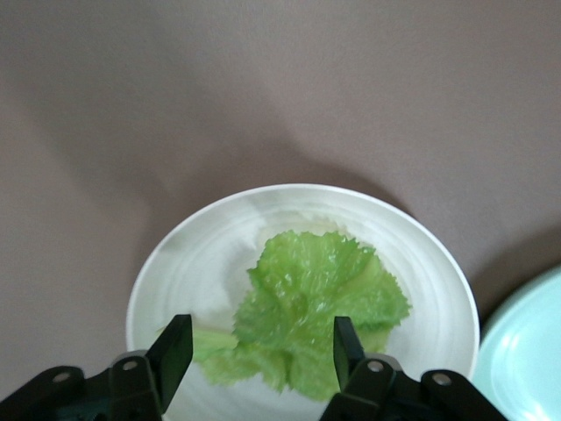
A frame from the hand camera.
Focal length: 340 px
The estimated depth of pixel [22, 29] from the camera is 20cm.
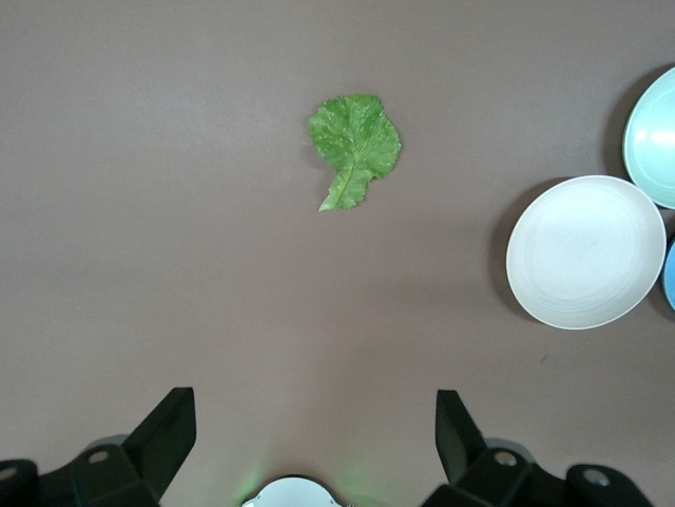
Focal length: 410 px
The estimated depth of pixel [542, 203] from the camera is 57cm.
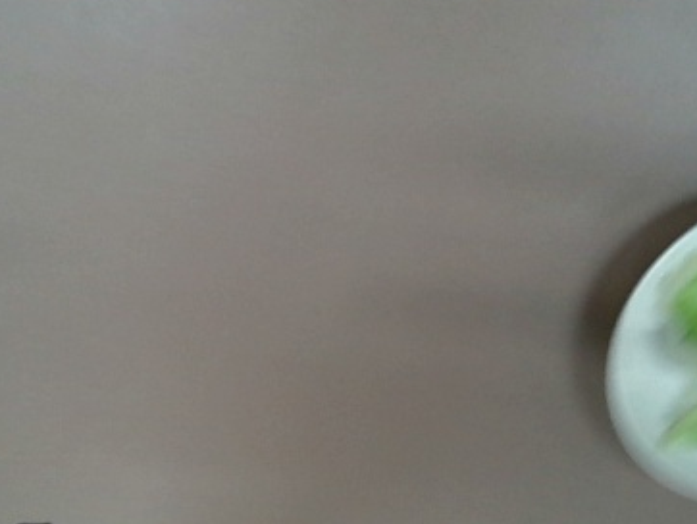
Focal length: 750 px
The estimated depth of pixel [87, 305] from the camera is 52cm.
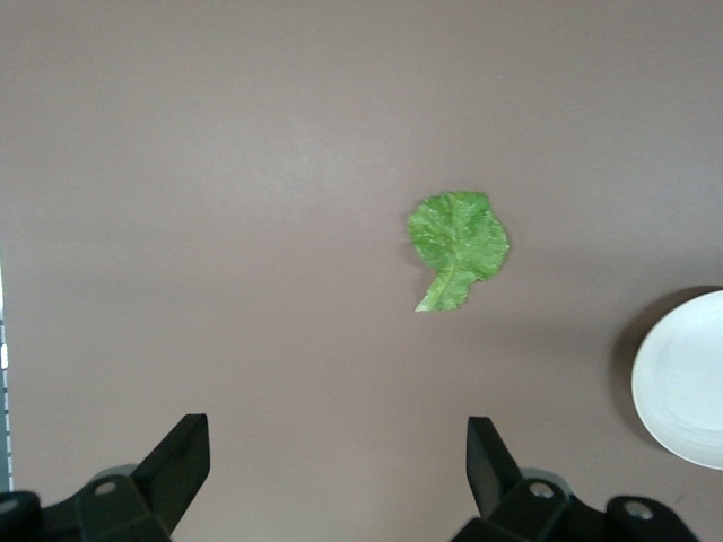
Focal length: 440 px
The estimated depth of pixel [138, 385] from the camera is 69cm.
